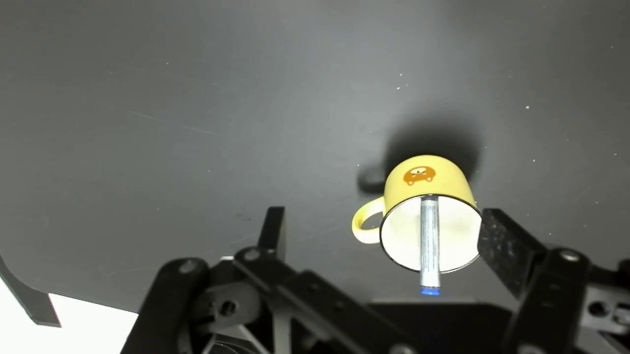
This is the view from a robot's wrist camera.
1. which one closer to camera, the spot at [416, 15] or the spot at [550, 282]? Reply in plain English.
Going with the spot at [550, 282].
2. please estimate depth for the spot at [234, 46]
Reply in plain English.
I'd say 35.5 centimetres.
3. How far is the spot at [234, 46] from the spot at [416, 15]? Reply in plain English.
Around 17.3 centimetres, point to point.
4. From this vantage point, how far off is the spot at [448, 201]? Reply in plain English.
The depth is 31.3 centimetres.
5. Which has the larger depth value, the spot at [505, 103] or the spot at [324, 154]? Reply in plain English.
Farther: the spot at [324, 154]
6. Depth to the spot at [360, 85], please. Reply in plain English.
I'd estimate 35.5 centimetres.
